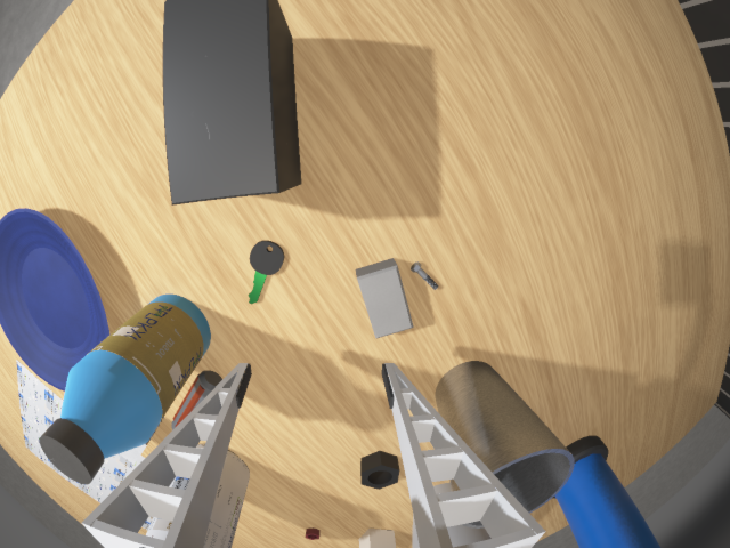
Seen from the camera, the screwdriver at x=196, y=394 lies at a depth of 8.1 inches.
The estimated distance from the bottle at x=126, y=386 to the bolt at x=423, y=275 is 6.9 inches.
Looking at the bolt at x=423, y=275 and the bottle at x=126, y=386, the camera sits closer to the bottle.
The key at x=264, y=265 sits 7.8 inches from the camera.
The distance from the camera to the box at x=228, y=99 is 4.1 inches.
